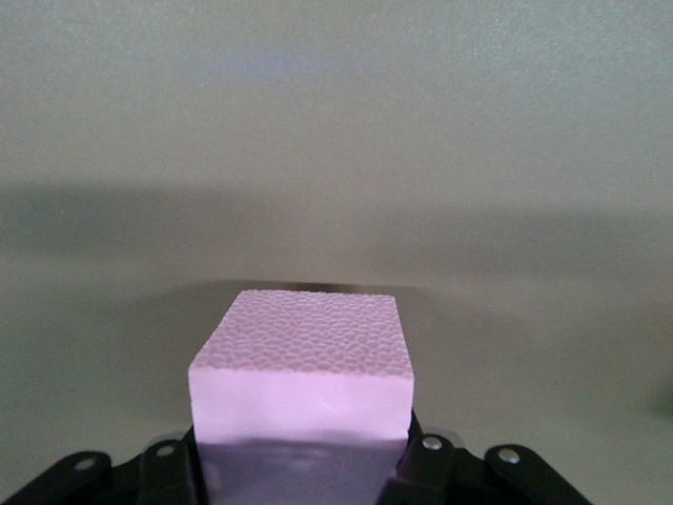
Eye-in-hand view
Question: Depth estimate for the point at <342, 244>, please.
(A) 37 cm
(B) 19 cm
Answer: B

Question: Going by depth from the camera, is the point at <159, 486> the nearer one relative to the point at <105, 89>?
(A) No
(B) Yes
Answer: B

Question: What's the depth to the point at <218, 179>?
(A) 18 cm
(B) 59 cm
(C) 39 cm
(D) 26 cm
Answer: A

Question: Length of the straight line joining the point at <646, 40> and the point at <327, 173>?
(A) 14 cm
(B) 38 cm
(C) 23 cm
Answer: A

Question: depth from camera for the point at <646, 40>
(A) 3 cm
(B) 16 cm
(C) 5 cm
(D) 9 cm
Answer: B

Question: Find the distance between the point at <327, 173> and the camera.
(A) 18 cm
(B) 30 cm
(C) 50 cm
Answer: A

Question: How long would a straight line from the point at <304, 187> to the point at <342, 244> be?
(A) 2 cm
(B) 3 cm
Answer: B

